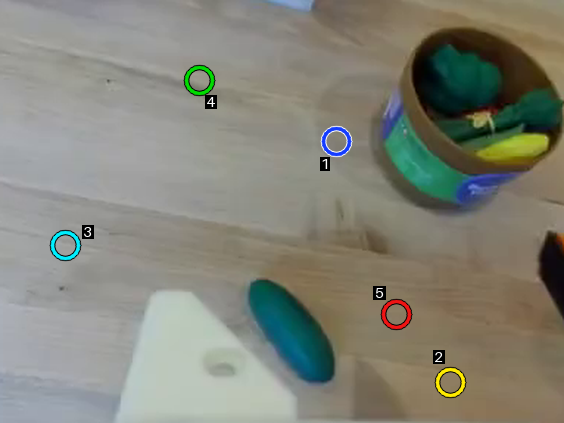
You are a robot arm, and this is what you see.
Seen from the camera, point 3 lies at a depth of 16 inches.
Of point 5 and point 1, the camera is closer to point 5.
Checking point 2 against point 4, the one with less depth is point 2.
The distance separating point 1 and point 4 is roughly 5 inches.
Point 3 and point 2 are 13 inches apart.
